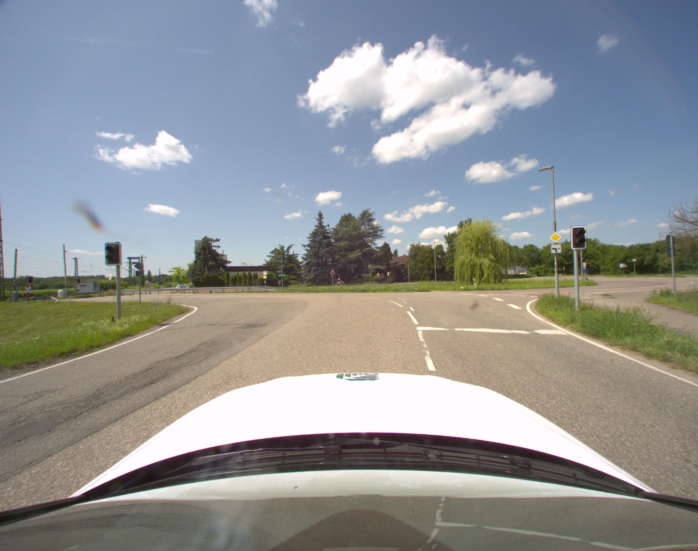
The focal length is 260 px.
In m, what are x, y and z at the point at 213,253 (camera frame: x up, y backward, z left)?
(3.91, -49.62, 26.69)

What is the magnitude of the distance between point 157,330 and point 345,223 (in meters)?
54.9

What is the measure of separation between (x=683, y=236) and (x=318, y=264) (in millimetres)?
68028

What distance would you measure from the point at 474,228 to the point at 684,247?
143ft

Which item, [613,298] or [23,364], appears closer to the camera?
[23,364]

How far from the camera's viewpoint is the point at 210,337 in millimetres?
6872

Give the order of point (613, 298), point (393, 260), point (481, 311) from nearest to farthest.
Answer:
point (481, 311) → point (613, 298) → point (393, 260)

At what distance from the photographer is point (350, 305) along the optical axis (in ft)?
42.2

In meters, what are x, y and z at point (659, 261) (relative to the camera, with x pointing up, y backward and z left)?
(2.56, -53.63, -62.75)

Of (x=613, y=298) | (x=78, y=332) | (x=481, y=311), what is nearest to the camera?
(x=78, y=332)

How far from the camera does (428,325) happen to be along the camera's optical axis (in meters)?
7.55

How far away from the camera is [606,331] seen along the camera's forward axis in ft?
18.9

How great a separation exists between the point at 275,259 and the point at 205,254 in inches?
798

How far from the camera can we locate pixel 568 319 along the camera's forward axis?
24.0 ft

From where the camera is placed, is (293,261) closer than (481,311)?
No

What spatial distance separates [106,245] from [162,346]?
5676mm

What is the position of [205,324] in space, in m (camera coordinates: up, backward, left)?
(-1.73, -9.01, 5.10)

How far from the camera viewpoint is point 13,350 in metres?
5.57

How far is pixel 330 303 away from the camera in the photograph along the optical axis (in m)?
14.0

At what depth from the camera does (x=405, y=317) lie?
907cm

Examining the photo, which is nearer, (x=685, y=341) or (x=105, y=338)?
(x=685, y=341)

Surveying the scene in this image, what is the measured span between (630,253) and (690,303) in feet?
218

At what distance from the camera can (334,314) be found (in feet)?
33.5
